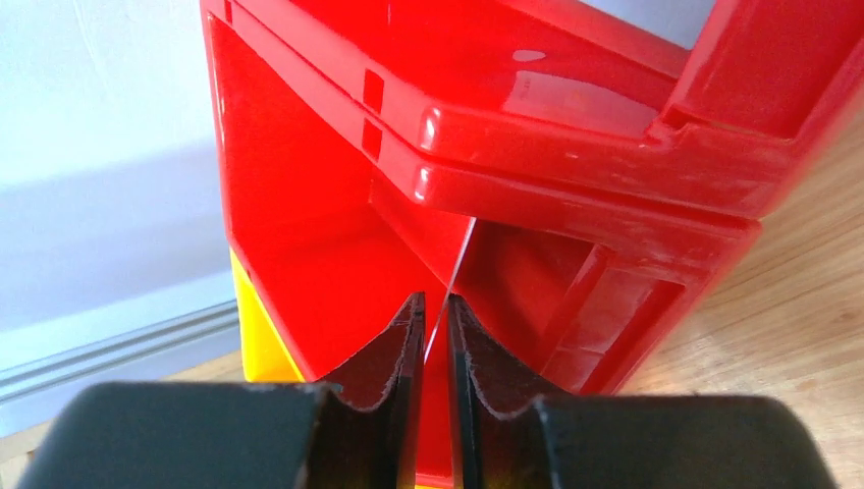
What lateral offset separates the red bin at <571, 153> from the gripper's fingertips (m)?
The sideways correction needed to align the end effector with the red bin at <571, 153> is 0.023 m to the right.
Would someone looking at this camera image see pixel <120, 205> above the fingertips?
Yes.
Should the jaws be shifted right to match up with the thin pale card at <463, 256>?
yes
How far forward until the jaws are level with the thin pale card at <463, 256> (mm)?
The forward offset of the thin pale card at <463, 256> from the gripper's fingertips along the approach axis is 34 mm.
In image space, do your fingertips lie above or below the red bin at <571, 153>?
The fingertips appear below the red bin at <571, 153> in the image.
